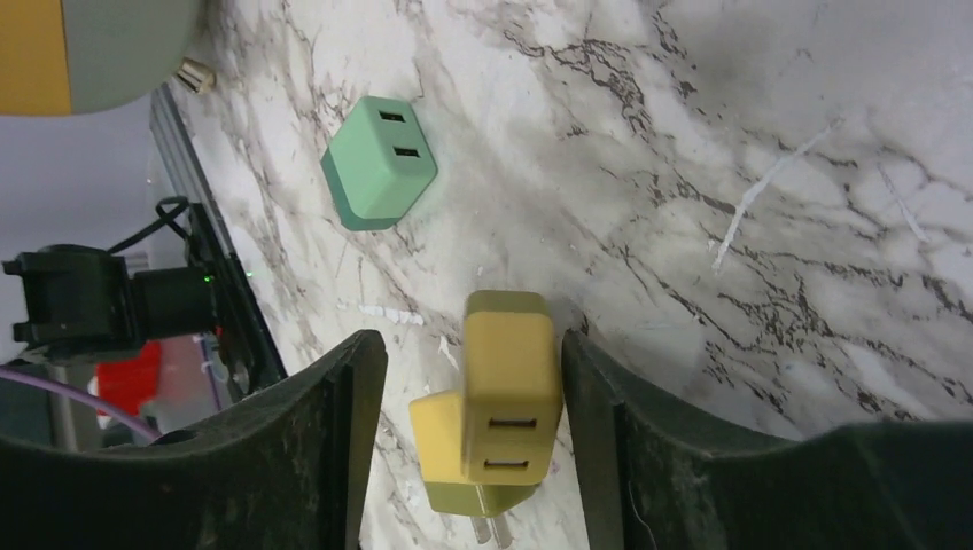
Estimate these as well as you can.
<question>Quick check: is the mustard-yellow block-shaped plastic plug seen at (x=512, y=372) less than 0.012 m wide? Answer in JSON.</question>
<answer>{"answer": false}</answer>
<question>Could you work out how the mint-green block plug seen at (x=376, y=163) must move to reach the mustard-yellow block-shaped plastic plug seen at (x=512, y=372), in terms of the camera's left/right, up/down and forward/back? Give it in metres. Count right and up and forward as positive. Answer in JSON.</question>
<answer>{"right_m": 0.051, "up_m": -0.072, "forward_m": -0.059}</answer>
